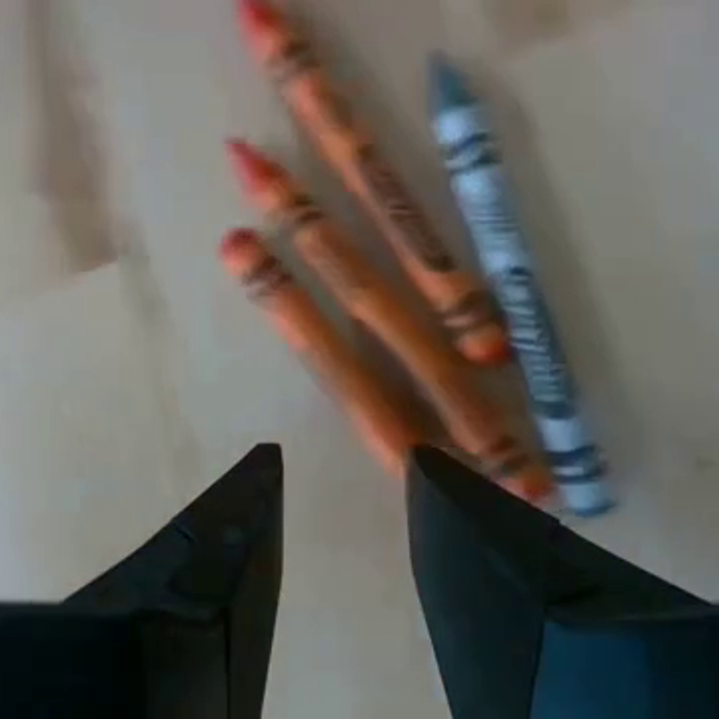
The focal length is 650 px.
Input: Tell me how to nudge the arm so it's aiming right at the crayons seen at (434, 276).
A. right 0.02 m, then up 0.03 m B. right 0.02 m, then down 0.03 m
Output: A
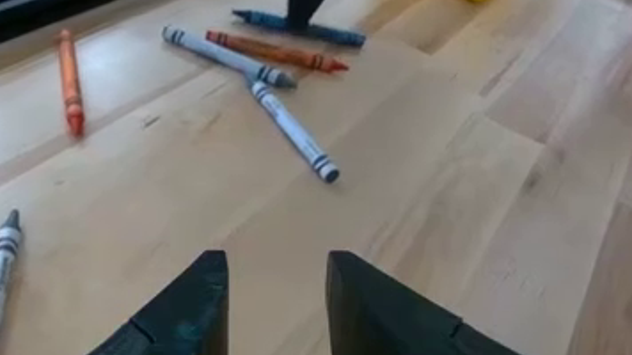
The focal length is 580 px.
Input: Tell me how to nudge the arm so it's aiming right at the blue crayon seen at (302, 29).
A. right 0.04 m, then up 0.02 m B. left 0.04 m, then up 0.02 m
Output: A
